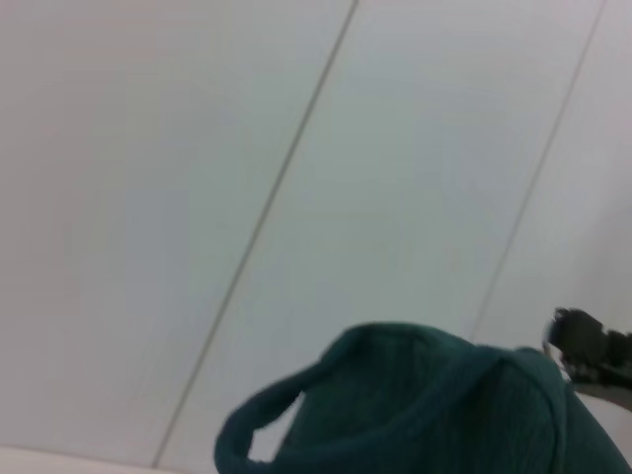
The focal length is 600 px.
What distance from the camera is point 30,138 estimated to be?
410mm

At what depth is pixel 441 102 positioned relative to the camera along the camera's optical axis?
0.65 meters

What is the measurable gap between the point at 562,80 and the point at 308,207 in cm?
42.5

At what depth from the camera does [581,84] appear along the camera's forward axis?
811 millimetres

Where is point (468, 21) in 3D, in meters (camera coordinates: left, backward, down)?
(-0.170, -0.650, -0.235)

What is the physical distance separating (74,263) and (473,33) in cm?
47.6

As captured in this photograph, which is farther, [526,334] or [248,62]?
[526,334]

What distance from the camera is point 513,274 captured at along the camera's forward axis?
0.80m

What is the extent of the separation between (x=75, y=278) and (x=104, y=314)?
0.123 ft

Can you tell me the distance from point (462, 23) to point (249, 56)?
0.27 meters

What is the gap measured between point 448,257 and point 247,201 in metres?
0.29

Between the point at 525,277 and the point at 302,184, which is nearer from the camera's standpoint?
the point at 302,184

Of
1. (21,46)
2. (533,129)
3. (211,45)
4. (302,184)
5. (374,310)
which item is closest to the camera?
(21,46)

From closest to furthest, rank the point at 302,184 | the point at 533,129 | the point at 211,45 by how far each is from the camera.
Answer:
the point at 211,45 < the point at 302,184 < the point at 533,129

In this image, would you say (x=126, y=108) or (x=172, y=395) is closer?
(x=126, y=108)

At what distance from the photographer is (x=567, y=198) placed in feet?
2.78

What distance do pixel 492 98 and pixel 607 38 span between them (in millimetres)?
258

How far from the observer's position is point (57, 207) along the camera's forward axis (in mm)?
430

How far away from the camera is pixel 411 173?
643 millimetres

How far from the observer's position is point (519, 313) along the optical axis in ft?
2.72

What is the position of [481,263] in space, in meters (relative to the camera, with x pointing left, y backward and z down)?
(-0.214, -0.752, 0.029)

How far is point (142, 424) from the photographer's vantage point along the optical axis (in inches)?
20.02

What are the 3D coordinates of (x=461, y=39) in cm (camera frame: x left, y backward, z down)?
(-16.3, -64.9, -21.6)
